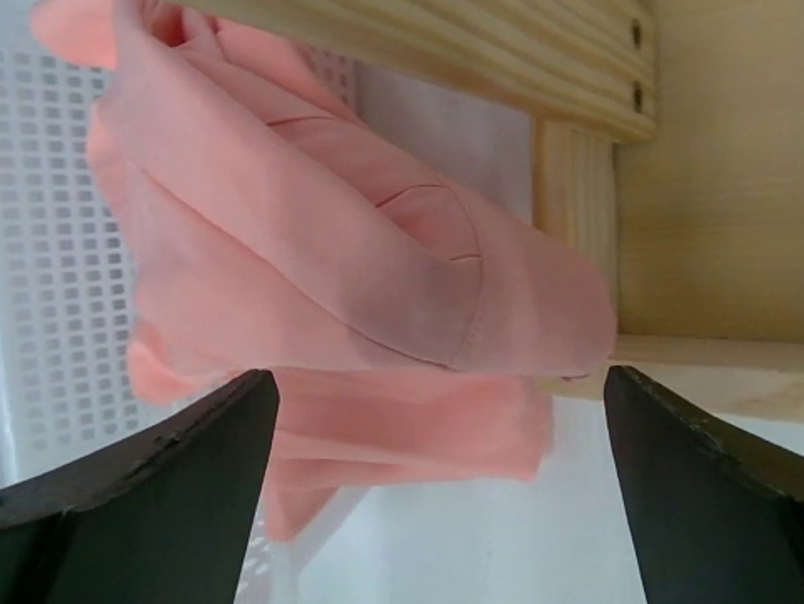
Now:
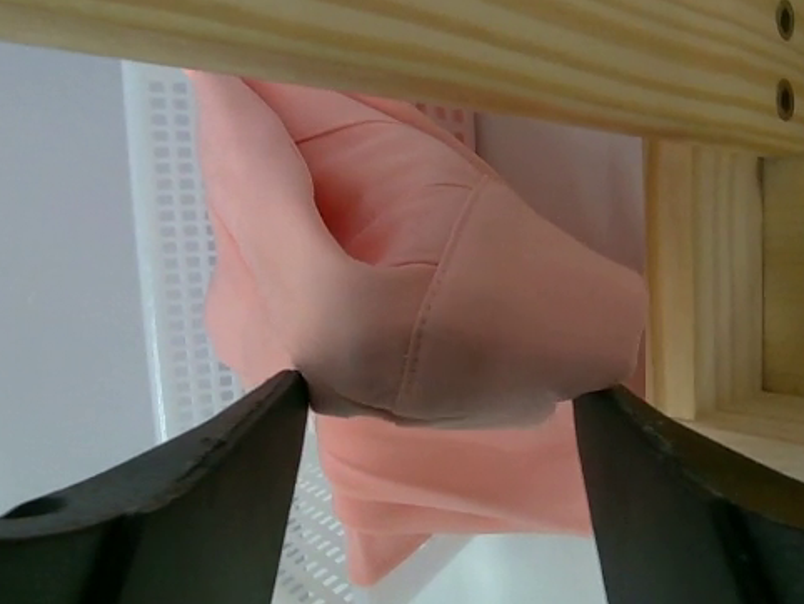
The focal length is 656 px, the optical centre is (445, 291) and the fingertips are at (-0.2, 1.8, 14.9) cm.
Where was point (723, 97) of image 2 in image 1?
[599, 90]
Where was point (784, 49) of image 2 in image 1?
[636, 57]
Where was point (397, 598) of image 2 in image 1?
[307, 550]
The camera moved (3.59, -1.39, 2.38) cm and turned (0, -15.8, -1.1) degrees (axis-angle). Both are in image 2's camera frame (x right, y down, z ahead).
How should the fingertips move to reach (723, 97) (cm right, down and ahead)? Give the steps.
Same point in image 1: (599, 90)
Lens distortion: small
With the camera's turn undone = (599, 90) rotated by (0, 15.8, 1.1) degrees = (813, 72)
Disparity in x = 813 − 723 = 90 px
Pixels from centre = 813 − 445 = 368 px
Depth = (focal length × move right − pixels from centre × move ahead) ÷ disparity = (656 × 3.59 − 368 × 2.38) ÷ 90 = (2355.04 − 875.84) ÷ 90 = 1479.2 ÷ 90 = 16.4 cm
Right of the camera = (x − centre x) × depth ÷ focal length = (723 − 445) × 16.4 ÷ 656 = 6.9 cm
Down from the camera = (y − centre y) × depth ÷ focal length = (97 − 291) × 16.4 ÷ 656 = -4.8 cm
Offset = (right, down, depth) − fingertips = (6.9, -4.8, 16.4) − (-0.2, 1.8, 14.9) = (7.1, -6.6, 1.5) cm
Between the fingers? no
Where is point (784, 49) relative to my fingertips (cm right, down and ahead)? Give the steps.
Same point in image 1: (636, 57)
Lens distortion: small
With the camera's turn undone = (636, 57) rotated by (0, 15.8, 1.1) degrees = (861, 32)
Disparity in x = 861 − 784 = 77 px
Pixels from centre = 861 − 445 = 416 px
Depth = (focal length × move right − pixels from centre × move ahead) ÷ disparity = (656 × 3.59 − 416 × 2.38) ÷ 77 = (2355.04 − 990.08) ÷ 77 = 1364.96 ÷ 77 = 17.7 cm
Right of the camera = (x − centre x) × depth ÷ focal length = (784 − 445) × 17.7 ÷ 656 = 9.1 cm
Down from the camera = (y − centre y) × depth ÷ focal length = (49 − 291) × 17.7 ÷ 656 = -6.5 cm
Offset = (right, down, depth) − fingertips = (9.1, -6.5, 17.7) − (-0.2, 1.8, 14.9) = (9.3, -8.3, 2.8) cm
Between the fingers? no
